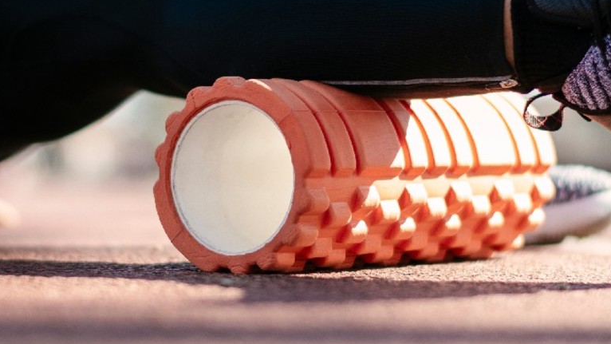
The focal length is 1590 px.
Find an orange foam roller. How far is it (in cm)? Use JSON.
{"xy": [347, 175], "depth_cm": 115.2}
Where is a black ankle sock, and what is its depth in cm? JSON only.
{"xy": [543, 45], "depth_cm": 109.2}
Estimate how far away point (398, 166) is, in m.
1.188
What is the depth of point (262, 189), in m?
1.272
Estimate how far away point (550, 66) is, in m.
1.100
